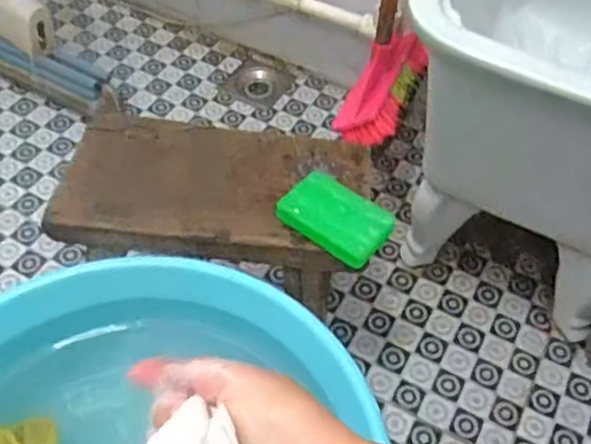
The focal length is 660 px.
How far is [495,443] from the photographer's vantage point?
755 mm

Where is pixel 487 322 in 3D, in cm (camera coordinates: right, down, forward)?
(25.5, 13.4, 85.6)

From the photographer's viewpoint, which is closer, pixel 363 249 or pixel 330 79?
pixel 363 249

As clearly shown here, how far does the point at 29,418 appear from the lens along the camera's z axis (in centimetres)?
49.8

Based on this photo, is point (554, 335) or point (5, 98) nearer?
point (554, 335)

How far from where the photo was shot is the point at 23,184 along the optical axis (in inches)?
20.98

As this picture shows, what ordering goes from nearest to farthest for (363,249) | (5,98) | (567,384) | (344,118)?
1. (363,249)
2. (567,384)
3. (344,118)
4. (5,98)

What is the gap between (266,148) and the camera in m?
0.719

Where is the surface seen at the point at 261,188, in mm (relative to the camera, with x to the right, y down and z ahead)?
(-34, -34, 672)

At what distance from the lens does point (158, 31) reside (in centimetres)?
123.3

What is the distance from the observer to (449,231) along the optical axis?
32.63 inches

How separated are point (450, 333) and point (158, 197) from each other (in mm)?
421

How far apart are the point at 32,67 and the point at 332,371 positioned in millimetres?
833

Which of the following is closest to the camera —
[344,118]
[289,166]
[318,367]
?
[318,367]

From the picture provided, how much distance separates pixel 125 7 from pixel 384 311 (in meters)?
0.792

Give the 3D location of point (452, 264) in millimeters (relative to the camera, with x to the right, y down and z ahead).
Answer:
(222, 60, 913)

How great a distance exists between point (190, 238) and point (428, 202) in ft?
1.064

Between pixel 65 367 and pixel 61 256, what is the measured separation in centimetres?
8.6

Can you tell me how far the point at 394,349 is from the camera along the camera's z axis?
0.832m

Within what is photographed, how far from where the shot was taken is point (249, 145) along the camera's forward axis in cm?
71.3

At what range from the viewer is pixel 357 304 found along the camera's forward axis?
87.1cm

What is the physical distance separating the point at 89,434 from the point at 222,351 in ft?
0.387
